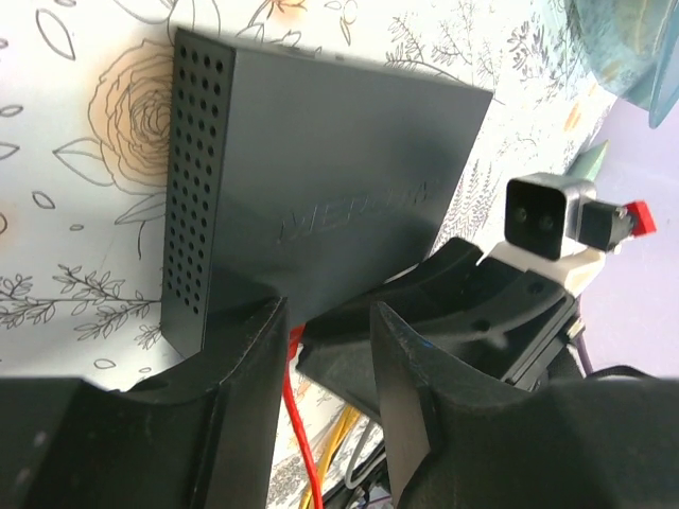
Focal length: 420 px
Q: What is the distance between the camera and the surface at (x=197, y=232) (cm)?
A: 11.6 centimetres.
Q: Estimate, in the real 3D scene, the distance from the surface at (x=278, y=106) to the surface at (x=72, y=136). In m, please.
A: 0.049 metres.
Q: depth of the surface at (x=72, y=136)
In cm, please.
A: 9.6 centimetres.
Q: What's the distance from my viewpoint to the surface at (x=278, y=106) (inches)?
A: 4.2 inches.
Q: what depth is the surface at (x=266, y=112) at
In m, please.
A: 0.105 metres.
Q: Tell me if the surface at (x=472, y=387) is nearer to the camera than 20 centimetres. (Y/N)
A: Y.
